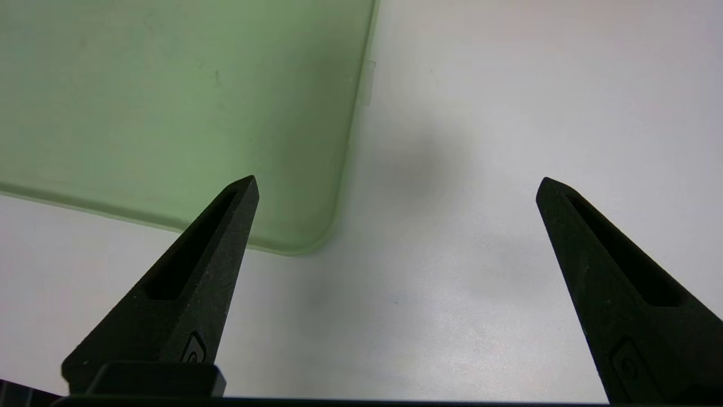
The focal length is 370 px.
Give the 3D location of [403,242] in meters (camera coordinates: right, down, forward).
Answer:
(0.026, 0.024, 0.247)

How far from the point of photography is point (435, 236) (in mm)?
244

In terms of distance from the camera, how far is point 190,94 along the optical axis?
0.27 meters

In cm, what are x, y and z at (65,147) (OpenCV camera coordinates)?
(-22.8, -4.4, 27.7)

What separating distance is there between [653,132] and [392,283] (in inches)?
7.55

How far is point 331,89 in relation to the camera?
25.2 cm

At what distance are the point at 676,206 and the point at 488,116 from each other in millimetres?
129

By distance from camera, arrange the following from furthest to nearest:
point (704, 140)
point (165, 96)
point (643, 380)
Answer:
point (165, 96)
point (704, 140)
point (643, 380)

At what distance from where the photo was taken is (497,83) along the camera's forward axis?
0.24 m

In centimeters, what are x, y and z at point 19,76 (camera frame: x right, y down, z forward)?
(-26.7, -10.1, 28.2)

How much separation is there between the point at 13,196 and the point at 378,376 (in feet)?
1.01

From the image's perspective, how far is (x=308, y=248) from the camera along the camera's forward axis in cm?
25.3

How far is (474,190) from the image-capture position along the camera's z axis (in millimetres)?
242

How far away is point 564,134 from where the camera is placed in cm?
23.6

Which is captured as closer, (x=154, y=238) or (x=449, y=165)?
(x=449, y=165)

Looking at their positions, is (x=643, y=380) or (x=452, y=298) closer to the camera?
(x=643, y=380)

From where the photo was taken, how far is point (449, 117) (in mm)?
245

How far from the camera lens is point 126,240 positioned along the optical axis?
27.1cm

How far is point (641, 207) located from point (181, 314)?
0.869 ft

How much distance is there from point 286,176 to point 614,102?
22.0cm

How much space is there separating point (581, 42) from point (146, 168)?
313mm

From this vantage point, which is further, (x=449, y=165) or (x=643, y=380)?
(x=449, y=165)

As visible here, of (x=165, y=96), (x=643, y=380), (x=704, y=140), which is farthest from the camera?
(x=165, y=96)
